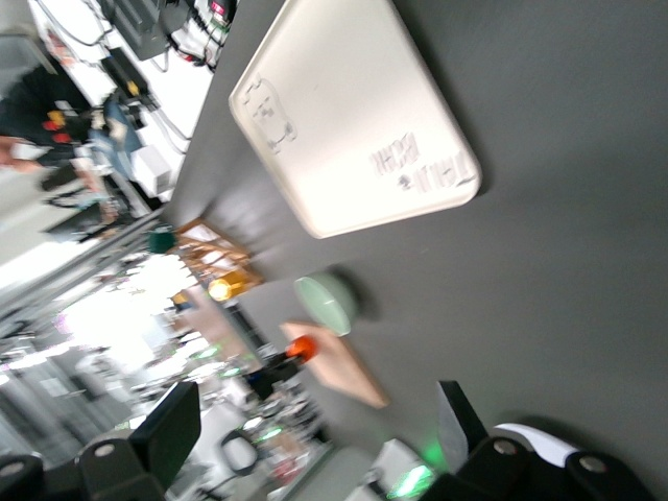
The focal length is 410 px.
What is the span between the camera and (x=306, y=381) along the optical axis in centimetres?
152.2

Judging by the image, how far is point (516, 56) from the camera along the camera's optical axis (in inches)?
11.58

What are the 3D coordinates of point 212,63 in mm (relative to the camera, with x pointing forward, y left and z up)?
(625, 195, 294)

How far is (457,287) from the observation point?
0.509 metres

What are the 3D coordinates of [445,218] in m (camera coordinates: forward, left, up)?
(0.451, -0.120, 0.037)

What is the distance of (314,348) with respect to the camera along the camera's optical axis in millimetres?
1095

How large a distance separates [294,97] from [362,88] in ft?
0.424

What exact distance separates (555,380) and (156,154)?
114.0 centimetres

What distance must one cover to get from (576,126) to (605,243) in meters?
0.102

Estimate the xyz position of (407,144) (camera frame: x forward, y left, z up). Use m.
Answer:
(0.423, -0.073, 0.113)

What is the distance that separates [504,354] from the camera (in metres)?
0.517

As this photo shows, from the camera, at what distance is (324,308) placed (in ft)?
2.502

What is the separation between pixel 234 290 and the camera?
1122 mm

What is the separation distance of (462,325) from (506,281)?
0.130 meters

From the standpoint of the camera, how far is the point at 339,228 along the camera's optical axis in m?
0.626

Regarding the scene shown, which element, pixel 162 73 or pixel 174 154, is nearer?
pixel 162 73

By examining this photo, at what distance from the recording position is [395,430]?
106.6 centimetres

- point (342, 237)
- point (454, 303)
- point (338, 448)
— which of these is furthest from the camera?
point (338, 448)

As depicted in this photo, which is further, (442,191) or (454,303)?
(454,303)

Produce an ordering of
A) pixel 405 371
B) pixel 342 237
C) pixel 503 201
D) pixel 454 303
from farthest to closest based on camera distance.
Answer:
pixel 405 371 → pixel 342 237 → pixel 454 303 → pixel 503 201

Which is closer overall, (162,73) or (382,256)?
(382,256)

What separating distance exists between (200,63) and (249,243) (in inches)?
19.03

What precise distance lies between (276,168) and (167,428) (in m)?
0.571
